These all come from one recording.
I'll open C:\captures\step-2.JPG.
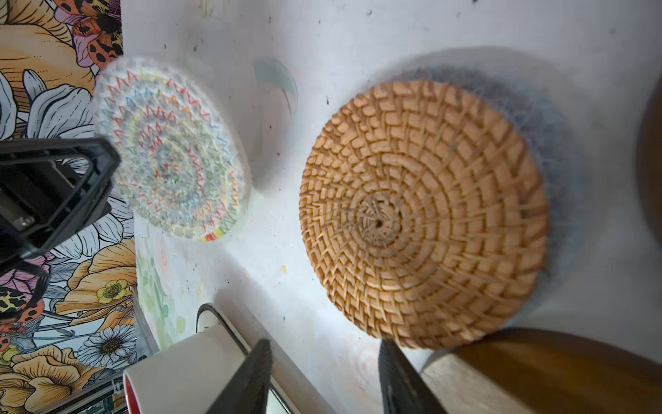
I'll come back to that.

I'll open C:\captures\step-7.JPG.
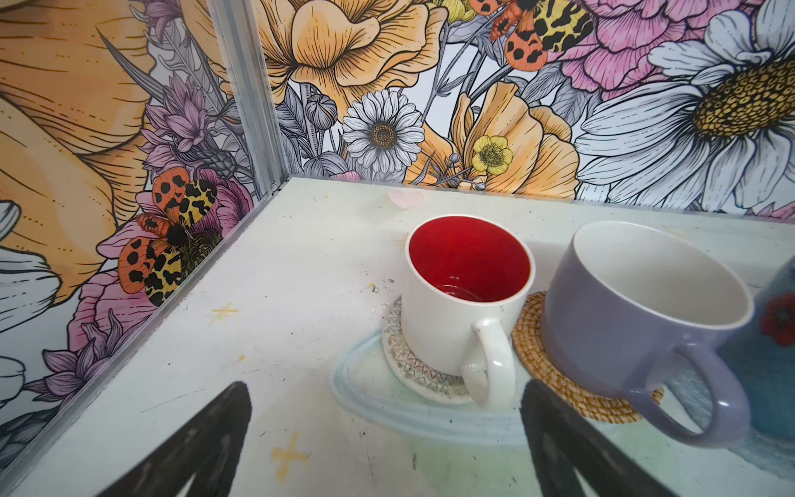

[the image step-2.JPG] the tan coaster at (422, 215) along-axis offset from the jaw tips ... 2.0 cm
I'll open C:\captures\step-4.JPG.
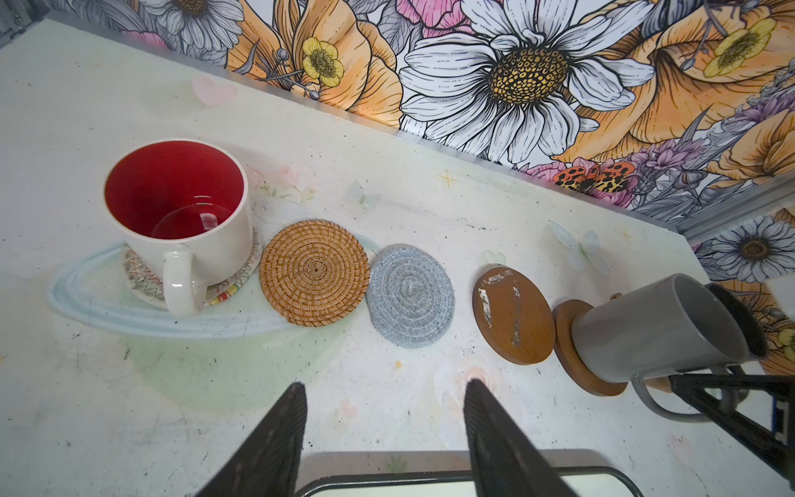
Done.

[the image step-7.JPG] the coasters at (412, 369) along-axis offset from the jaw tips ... 8.3 cm
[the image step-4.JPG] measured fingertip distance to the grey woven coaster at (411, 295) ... 21.3 cm
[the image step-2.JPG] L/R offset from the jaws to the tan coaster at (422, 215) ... 4.0 cm right
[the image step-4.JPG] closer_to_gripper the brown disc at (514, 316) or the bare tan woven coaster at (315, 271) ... the bare tan woven coaster
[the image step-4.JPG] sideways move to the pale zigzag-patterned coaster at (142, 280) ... 19.7 cm left
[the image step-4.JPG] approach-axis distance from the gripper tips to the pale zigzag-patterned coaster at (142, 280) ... 13.0 cm
